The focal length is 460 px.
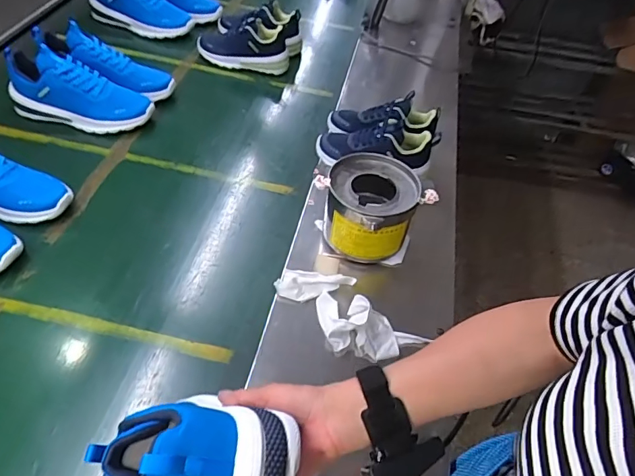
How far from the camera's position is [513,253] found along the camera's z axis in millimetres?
1715

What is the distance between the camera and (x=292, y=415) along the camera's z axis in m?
0.379

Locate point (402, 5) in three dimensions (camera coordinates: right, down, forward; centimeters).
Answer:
(23.8, -64.6, 130.8)

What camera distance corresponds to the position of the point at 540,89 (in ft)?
5.555

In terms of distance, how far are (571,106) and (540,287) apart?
27.63 inches

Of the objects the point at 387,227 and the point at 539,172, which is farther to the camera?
the point at 539,172

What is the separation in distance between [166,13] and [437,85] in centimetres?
69.6

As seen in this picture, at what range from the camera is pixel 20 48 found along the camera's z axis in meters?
0.878

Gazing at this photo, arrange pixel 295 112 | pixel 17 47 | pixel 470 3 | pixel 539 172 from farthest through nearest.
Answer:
pixel 539 172, pixel 470 3, pixel 295 112, pixel 17 47

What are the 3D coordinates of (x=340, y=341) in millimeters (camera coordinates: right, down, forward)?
(31, 141, 626)

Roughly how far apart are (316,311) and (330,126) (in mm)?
396

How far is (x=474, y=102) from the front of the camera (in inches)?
67.88

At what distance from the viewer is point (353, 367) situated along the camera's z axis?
634mm

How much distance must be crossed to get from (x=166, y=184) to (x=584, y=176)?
169.8cm

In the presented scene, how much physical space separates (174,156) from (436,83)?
71.2 centimetres

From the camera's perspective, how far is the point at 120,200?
81.3cm

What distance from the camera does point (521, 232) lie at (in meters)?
1.776

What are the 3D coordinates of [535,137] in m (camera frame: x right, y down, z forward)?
(0.952, -0.437, 2.012)

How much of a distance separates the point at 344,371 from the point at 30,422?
393 millimetres

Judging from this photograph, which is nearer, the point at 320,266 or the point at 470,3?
the point at 320,266

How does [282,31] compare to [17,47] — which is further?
[282,31]

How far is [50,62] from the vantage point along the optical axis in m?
0.853

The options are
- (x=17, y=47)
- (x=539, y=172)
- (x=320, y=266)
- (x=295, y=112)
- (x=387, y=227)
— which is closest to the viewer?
(x=387, y=227)
